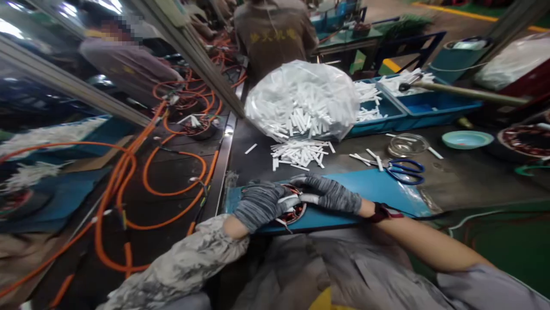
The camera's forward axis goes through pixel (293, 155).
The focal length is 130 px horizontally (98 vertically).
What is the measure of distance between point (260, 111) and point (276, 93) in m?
0.079

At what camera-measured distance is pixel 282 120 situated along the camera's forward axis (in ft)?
1.283

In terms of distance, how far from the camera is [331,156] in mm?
436

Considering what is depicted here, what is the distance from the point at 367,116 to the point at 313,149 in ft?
0.782

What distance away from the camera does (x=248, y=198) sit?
25.0cm

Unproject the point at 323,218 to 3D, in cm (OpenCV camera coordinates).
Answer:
(7.3, 20.5, 33.1)

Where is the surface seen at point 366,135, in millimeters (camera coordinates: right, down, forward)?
(247, -93, 460)

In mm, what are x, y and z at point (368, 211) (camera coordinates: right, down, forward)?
(142, 139, 256)

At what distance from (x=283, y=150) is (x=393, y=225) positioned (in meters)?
0.338

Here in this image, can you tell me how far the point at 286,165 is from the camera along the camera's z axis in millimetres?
441

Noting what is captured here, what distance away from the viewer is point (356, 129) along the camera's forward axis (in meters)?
0.428

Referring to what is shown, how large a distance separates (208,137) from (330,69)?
56.3cm

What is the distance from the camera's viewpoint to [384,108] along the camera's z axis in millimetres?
484

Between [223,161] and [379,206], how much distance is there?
49.8 centimetres

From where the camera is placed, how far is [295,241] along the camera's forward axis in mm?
373

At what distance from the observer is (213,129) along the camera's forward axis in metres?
0.610

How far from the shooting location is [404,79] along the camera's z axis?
1.549 ft
